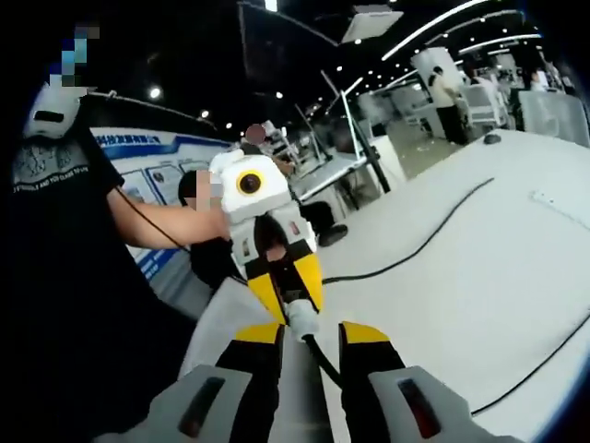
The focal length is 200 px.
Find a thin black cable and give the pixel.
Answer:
[322,355]

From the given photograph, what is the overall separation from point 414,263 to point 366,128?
2468 millimetres

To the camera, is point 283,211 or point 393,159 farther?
point 393,159

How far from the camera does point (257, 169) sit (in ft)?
0.592

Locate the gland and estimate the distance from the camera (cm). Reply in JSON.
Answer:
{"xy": [300, 318], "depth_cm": 13.8}

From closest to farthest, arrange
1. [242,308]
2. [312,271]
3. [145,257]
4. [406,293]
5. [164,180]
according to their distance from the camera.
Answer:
[312,271]
[406,293]
[242,308]
[145,257]
[164,180]

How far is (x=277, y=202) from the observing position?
0.660ft

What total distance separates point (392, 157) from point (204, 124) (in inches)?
122.39

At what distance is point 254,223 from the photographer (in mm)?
200

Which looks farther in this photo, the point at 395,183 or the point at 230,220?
the point at 395,183

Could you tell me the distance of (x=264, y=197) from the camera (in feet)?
0.619

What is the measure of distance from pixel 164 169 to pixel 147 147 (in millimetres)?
334

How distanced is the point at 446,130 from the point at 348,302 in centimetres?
371.6

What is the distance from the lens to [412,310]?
25.2 centimetres

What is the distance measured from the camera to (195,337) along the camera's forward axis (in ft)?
0.799

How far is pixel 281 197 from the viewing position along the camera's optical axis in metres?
0.200

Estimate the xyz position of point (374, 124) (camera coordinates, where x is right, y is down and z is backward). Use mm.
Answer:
(1794, -2640, -4188)

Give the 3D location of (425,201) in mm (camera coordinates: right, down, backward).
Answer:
(344, -77, -472)

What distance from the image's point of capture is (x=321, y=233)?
59.8 centimetres
